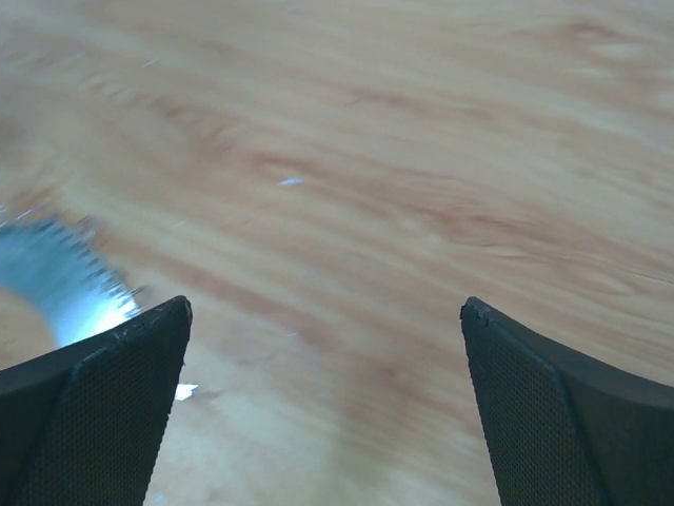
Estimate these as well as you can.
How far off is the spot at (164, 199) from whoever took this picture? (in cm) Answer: 31.7 cm.
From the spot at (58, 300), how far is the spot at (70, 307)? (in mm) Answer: 10 mm.
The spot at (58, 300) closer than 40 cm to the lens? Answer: Yes.
